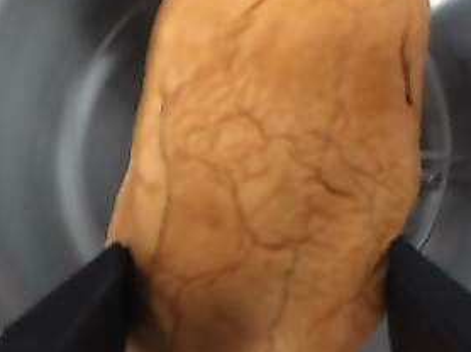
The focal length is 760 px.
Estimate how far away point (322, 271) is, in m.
0.11
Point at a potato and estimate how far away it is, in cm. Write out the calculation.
Location: (268, 190)
Edges: (135, 137), (414, 198)
Size in the image = √((414 - 135)² + (198 - 137)²) = 286 px
Actual size ≈ 4.3 cm
Distance from the camera = focal length × actual size / size in the image = 760 × 4.3 / 286 = 11.4 cm
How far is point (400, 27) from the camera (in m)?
0.12
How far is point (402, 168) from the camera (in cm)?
11.4
